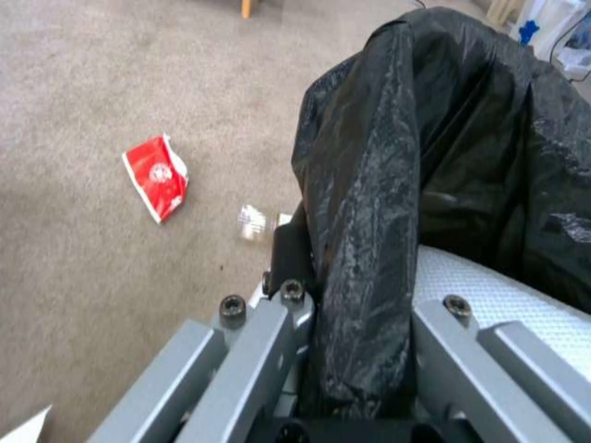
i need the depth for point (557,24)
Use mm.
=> approximately 1538 mm
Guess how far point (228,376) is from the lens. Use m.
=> approximately 0.071 m
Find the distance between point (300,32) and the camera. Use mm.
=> approximately 1221 mm
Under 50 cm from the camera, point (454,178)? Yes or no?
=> yes
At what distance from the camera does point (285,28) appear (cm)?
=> approximately 120.2 cm
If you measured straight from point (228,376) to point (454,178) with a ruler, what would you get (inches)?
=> approximately 6.8 in
